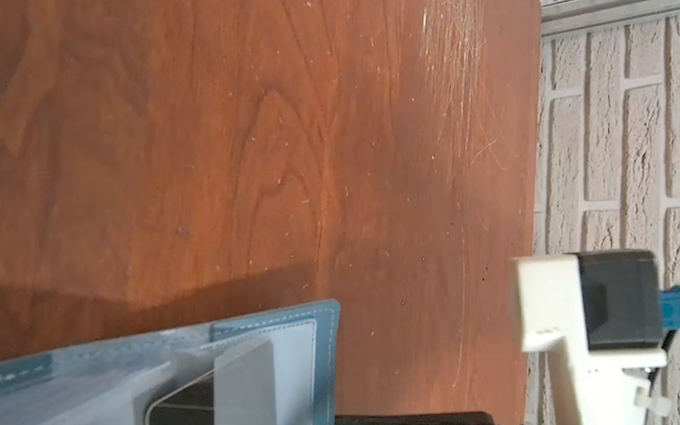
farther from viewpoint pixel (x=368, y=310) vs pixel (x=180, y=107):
pixel (x=368, y=310)
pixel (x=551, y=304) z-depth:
15 centimeters
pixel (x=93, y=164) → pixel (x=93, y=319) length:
4 centimeters
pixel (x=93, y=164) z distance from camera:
14 centimeters
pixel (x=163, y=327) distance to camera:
15 centimeters
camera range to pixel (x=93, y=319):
13 centimeters
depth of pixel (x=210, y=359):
14 centimeters
